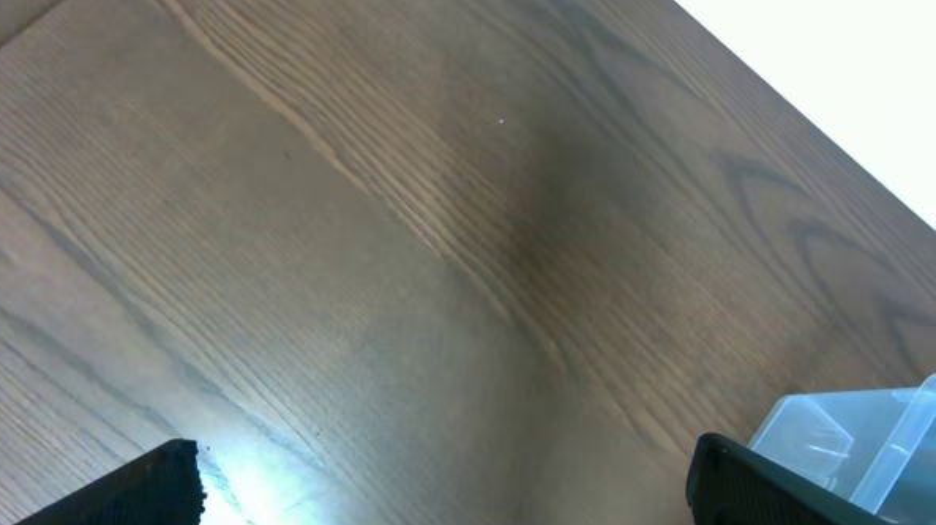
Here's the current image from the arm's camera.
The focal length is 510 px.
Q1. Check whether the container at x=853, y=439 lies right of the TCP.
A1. yes

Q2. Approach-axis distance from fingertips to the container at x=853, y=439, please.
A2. 20.6 cm

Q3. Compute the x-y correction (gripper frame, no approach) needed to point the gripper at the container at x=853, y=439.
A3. 29.9 cm right and 18.6 cm down

